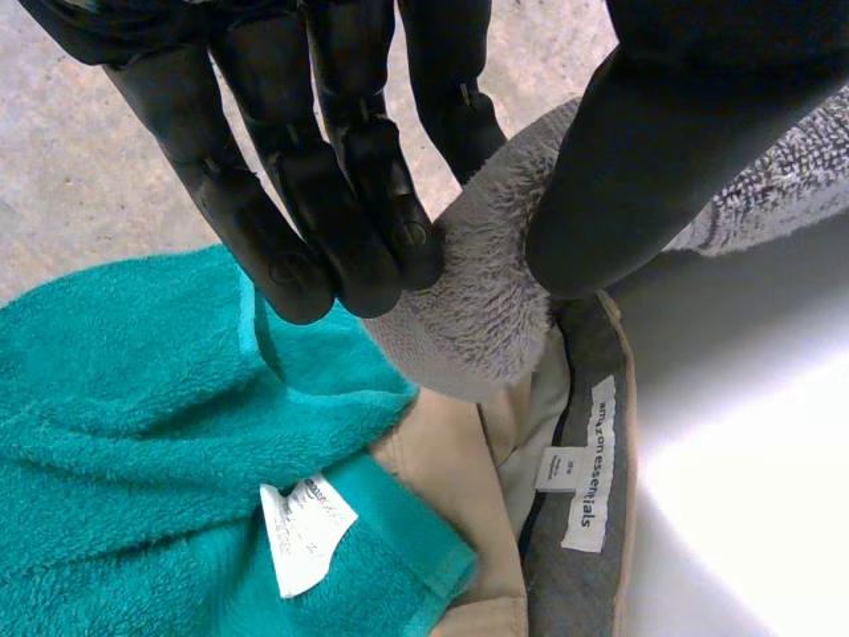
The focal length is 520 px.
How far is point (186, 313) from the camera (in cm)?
27.3
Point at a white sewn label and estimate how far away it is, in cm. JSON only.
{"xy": [308, 520], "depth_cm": 21.4}
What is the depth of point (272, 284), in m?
0.113
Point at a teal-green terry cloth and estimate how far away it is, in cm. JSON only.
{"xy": [161, 397], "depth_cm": 22.5}
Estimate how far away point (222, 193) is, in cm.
11.4
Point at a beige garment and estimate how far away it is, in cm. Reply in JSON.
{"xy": [434, 451], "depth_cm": 21.0}
